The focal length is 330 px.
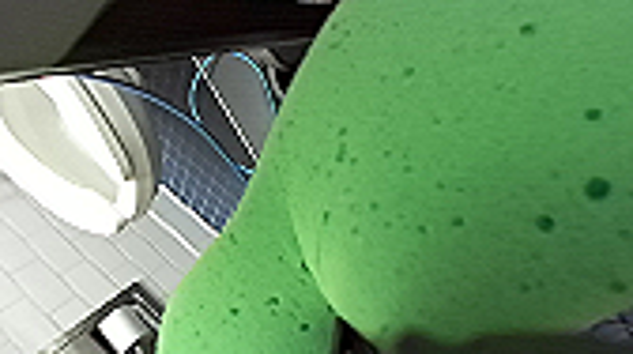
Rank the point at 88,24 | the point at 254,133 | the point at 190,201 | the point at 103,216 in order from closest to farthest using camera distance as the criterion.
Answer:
the point at 88,24
the point at 254,133
the point at 103,216
the point at 190,201

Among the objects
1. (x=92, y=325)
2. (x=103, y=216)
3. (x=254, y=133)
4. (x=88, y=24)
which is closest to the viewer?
(x=88, y=24)

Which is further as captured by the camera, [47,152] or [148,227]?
[148,227]

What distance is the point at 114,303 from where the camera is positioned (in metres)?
0.931

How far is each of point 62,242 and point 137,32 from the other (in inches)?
46.56

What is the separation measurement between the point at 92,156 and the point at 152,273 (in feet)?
1.518

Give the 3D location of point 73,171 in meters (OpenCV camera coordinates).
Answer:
(-0.507, -0.019, 0.709)

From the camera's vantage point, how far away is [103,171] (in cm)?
70.4

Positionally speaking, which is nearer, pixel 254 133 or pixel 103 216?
pixel 254 133

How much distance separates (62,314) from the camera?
896 millimetres

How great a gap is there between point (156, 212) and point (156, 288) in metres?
0.279

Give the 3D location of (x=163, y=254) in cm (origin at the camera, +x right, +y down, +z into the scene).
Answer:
(-47.4, 24.5, 108.4)

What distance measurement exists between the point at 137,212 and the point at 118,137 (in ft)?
0.515

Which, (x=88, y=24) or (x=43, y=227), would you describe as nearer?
(x=88, y=24)

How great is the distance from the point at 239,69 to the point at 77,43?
0.401 metres

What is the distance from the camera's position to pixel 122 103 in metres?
0.536

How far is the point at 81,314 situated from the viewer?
35.81 inches

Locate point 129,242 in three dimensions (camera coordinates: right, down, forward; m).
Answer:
(-0.586, 0.208, 1.083)

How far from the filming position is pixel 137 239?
1.097 meters

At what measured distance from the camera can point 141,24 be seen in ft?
0.361

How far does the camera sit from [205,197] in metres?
1.144

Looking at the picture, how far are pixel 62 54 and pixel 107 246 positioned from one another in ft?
3.780

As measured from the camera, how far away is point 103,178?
0.696m
